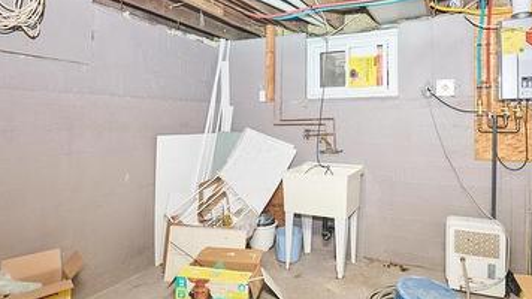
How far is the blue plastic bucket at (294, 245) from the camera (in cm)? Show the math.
Opposite edges: (293, 224), (293, 263)
Real span ≈ 34.4 cm
Span in pixels = 263 - 224 = 39 px
Focal length ≈ 310 px
Distance from the camera = focal length * real span / span in pixels = 310 * 34.4 / 39 = 273.4 cm
